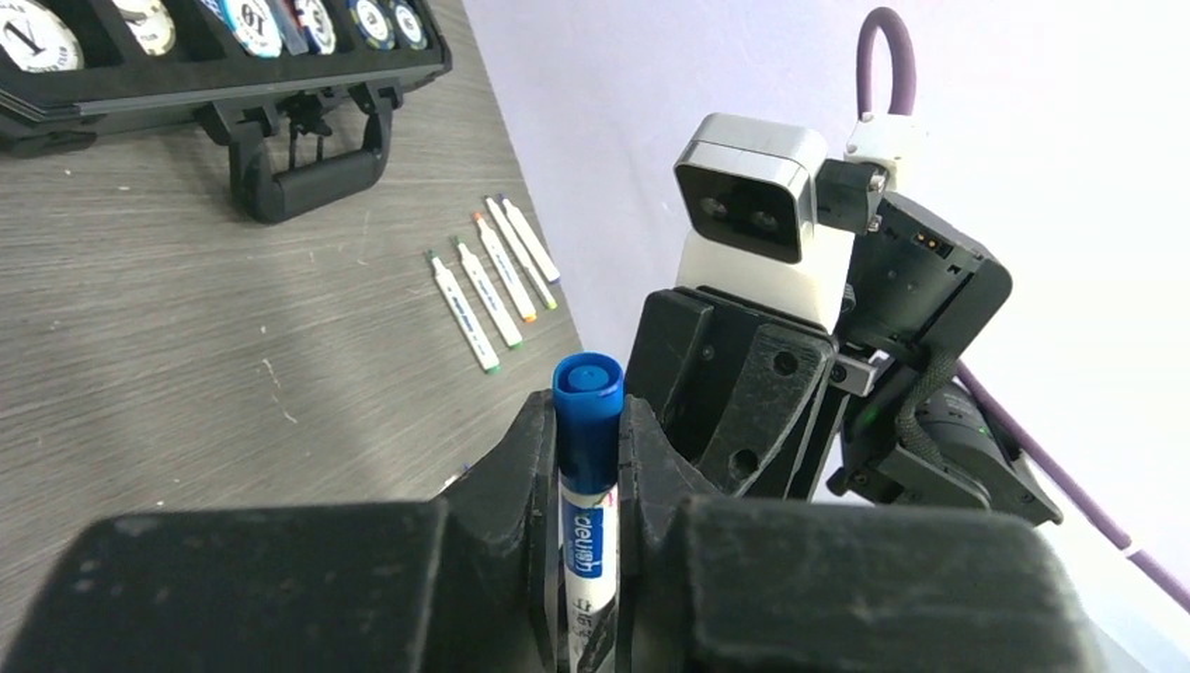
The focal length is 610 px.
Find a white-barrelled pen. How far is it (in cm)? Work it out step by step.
Pixel: (452, 293)
Opposite edges: (430, 251), (493, 370)
Span in pixels = √((493 - 430)² + (370 - 251)²) = 135 px
True span ≈ 10.9 cm
Depth = focal length × true span / span in pixels = 610 × 10.9 / 135 = 49.3 cm
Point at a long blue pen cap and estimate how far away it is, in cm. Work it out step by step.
Pixel: (588, 375)
Opposite edges: (588, 352), (588, 492)
Span in pixels = 492 - 352 = 140 px
True span ≈ 3.2 cm
Depth = focal length × true span / span in pixels = 610 × 3.2 / 140 = 13.9 cm
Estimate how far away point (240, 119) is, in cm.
30.4
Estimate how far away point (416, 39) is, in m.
0.452
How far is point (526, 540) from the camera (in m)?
0.072
